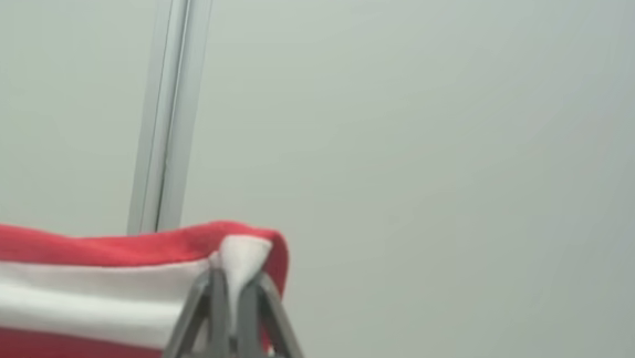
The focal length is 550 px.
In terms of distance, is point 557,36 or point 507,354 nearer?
point 507,354

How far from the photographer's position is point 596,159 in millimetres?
693

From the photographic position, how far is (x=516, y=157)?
0.69 m

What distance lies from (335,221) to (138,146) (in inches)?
10.87

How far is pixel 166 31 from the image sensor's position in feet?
2.40

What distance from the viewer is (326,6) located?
729 millimetres

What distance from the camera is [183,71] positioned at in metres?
0.72

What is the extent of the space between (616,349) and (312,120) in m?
0.45

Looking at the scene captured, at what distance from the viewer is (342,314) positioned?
2.172 feet

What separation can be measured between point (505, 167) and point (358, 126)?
181 millimetres

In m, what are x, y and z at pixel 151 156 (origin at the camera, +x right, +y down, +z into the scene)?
(-0.221, -0.031, 0.704)

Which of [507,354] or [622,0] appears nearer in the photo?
[507,354]

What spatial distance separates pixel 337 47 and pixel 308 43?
0.04 metres

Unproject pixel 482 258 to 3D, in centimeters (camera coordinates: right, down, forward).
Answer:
(19.5, 9.6, 67.1)

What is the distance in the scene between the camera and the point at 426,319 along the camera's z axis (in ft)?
2.17

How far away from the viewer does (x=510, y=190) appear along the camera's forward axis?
687mm

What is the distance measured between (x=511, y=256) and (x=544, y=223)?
55 mm

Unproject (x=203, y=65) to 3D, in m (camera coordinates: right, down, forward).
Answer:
(-0.151, -0.148, 0.718)

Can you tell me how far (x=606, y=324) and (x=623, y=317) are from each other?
0.02m

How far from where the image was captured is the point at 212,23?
2.383 ft
